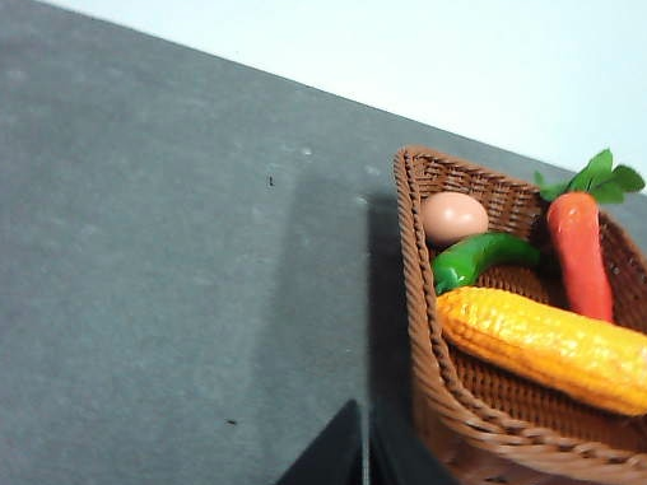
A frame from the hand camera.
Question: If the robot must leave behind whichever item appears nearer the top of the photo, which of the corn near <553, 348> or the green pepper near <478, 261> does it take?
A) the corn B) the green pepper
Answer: A

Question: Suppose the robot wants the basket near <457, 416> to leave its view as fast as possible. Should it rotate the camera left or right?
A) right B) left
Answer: B

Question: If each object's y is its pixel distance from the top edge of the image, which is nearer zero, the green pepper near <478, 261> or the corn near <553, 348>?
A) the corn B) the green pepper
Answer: B

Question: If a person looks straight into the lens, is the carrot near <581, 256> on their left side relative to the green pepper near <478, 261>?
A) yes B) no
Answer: A

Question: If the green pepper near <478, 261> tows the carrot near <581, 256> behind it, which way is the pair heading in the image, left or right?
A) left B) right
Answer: A

